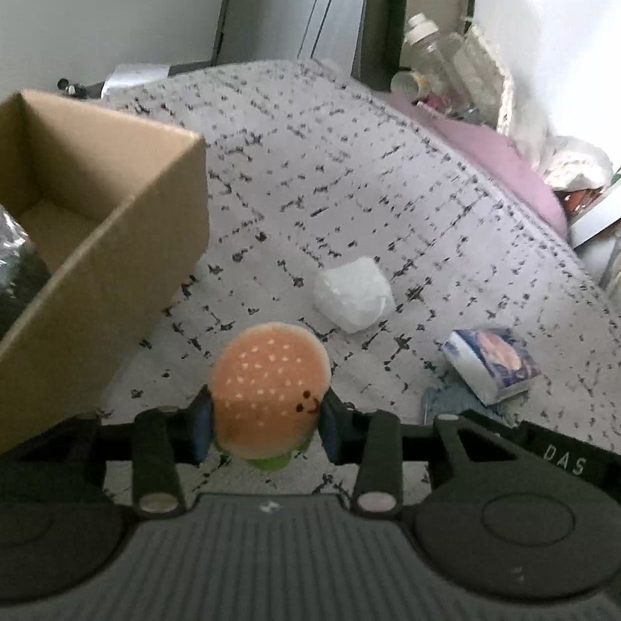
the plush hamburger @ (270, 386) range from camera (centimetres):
12
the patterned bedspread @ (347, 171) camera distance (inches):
12
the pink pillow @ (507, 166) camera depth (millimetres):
419
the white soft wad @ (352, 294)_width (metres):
0.05
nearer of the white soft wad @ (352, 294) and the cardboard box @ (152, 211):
cardboard box
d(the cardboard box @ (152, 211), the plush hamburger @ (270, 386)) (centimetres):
8
